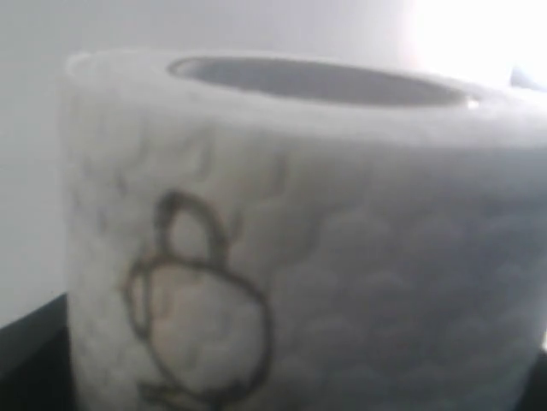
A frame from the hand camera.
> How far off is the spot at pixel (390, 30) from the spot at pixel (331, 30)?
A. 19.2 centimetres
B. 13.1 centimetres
A
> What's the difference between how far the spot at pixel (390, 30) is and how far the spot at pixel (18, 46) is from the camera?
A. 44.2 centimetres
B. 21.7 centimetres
A
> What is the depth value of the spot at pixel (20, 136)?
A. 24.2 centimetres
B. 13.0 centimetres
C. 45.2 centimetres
C
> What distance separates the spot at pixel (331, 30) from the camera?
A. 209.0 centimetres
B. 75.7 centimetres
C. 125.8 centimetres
B
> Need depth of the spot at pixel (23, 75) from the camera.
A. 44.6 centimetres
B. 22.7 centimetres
A
